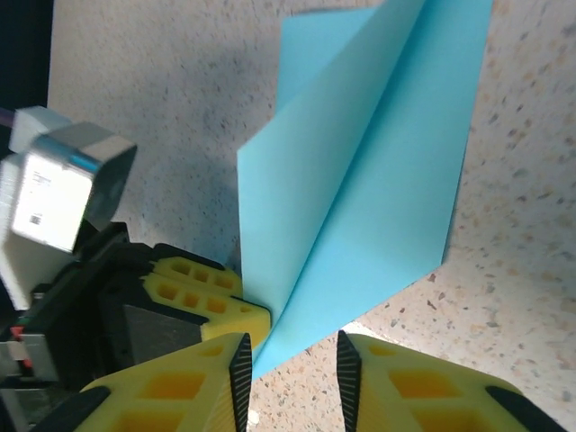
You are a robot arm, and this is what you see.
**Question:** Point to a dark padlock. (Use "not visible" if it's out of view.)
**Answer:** not visible

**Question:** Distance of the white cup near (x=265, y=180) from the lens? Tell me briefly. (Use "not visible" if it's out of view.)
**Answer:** not visible

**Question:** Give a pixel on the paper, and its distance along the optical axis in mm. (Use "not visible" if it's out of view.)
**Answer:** (x=360, y=181), 152 mm

